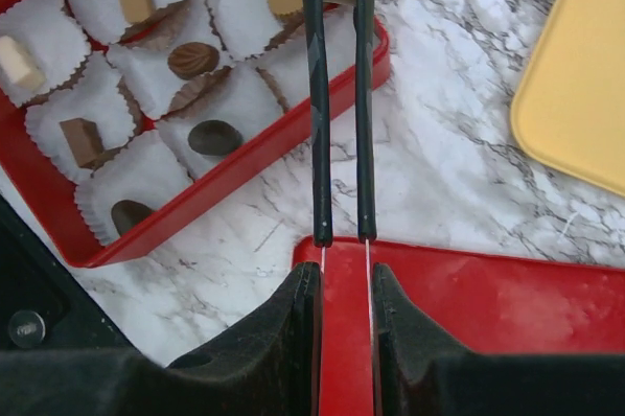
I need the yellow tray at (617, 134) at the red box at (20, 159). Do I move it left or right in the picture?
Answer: left
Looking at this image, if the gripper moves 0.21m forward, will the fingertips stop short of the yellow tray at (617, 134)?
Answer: No.
